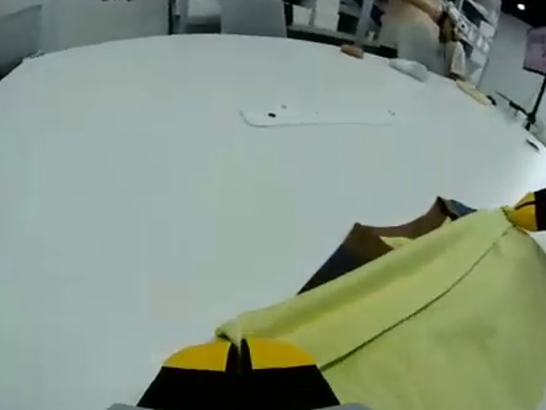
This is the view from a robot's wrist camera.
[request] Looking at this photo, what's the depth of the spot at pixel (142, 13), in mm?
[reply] 1472 mm
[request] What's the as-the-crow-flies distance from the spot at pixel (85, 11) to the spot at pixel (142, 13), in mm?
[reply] 450 mm
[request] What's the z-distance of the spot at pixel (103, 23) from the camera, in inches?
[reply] 55 in
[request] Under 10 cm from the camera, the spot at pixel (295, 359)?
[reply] yes
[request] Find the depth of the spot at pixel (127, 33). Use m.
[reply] 1.52 m
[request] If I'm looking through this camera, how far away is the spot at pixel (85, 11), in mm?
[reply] 1302 mm
